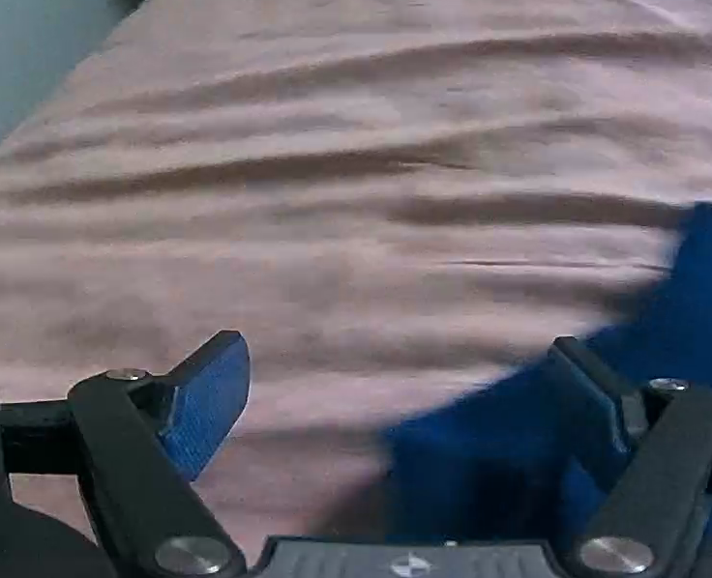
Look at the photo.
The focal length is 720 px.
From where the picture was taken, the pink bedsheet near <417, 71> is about 29 centimetres away.
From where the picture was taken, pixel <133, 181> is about 28 centimetres away.
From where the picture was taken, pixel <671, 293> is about 19 centimetres away.
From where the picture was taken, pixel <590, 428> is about 10 centimetres away.
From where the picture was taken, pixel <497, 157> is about 25 centimetres away.
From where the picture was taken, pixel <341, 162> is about 26 centimetres away.
